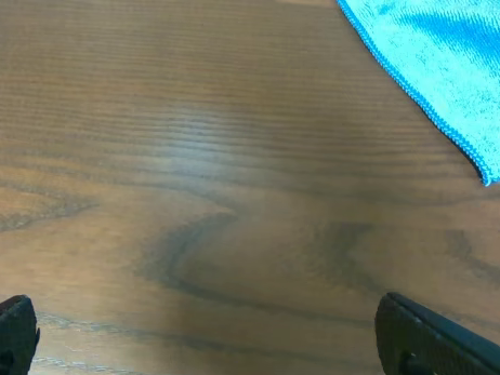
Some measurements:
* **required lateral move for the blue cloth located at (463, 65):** right
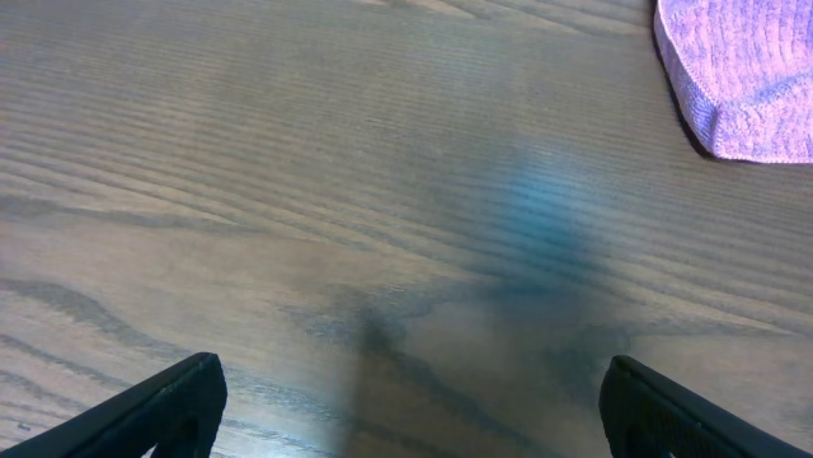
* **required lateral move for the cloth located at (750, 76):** right
